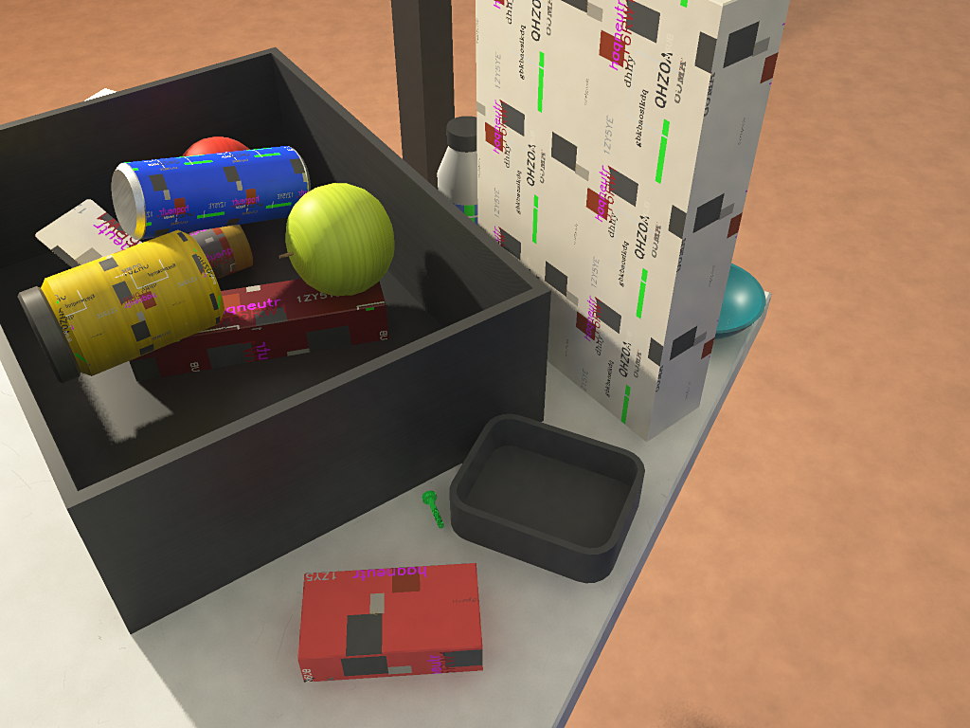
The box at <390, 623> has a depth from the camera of 53.0 cm.
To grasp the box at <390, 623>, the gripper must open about 5.9 cm.
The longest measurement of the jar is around 11.6 cm.
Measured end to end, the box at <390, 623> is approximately 10.0 cm.
